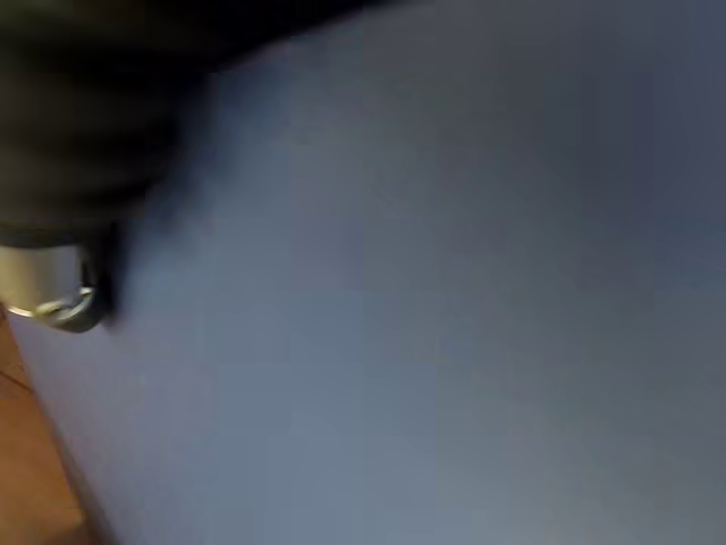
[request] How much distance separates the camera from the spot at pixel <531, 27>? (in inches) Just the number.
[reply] 2.4
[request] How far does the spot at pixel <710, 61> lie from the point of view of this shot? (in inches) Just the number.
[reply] 2.0
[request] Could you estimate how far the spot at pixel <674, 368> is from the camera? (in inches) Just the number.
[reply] 2.4
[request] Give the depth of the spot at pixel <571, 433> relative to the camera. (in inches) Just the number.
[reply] 2.9
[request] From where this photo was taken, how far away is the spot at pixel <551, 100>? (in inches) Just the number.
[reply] 2.5
